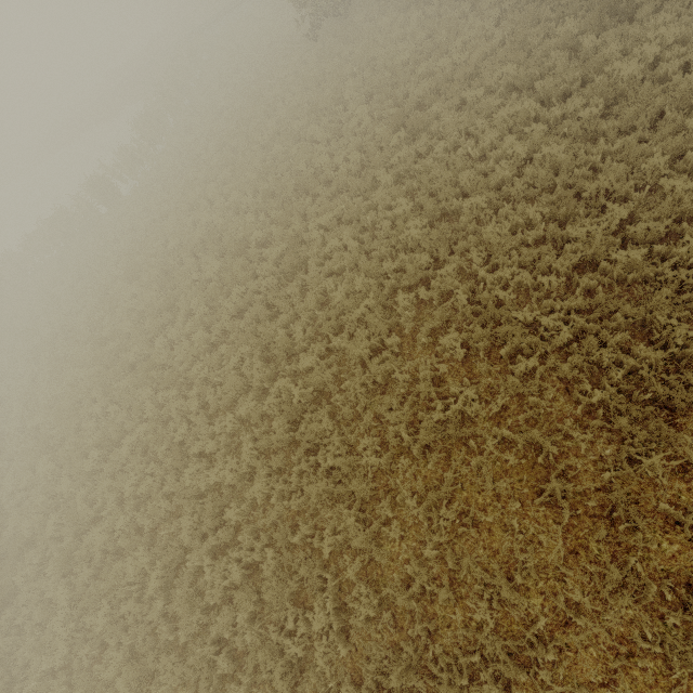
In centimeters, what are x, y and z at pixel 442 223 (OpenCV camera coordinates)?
(256, -328, 925)

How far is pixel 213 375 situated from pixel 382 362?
216 inches

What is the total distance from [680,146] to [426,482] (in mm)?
8554

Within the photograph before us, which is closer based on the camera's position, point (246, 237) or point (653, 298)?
point (653, 298)

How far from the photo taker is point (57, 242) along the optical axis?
25.3 metres

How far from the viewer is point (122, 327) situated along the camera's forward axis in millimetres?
14195

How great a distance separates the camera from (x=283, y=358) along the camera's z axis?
9.76 m

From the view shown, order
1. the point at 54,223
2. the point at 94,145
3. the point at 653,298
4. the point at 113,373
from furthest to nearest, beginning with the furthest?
the point at 94,145, the point at 54,223, the point at 113,373, the point at 653,298

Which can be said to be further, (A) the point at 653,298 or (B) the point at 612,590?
(A) the point at 653,298

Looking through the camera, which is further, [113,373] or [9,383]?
[9,383]

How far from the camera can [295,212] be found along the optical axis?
12.3 m

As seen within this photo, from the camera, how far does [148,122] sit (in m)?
23.8

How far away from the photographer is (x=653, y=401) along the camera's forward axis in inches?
225

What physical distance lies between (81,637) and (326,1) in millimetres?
26161

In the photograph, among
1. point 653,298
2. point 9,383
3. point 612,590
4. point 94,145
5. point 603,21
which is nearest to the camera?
point 612,590

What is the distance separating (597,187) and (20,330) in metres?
27.5

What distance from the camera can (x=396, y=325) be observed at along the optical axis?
871 cm

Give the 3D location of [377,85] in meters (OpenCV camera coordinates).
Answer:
(1.21, -10.28, 13.62)

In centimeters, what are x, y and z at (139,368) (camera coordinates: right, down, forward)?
(-778, 83, 1299)

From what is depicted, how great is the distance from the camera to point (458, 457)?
6.71 m

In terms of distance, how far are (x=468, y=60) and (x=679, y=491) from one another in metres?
13.4

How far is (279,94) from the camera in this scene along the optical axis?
17.8 metres
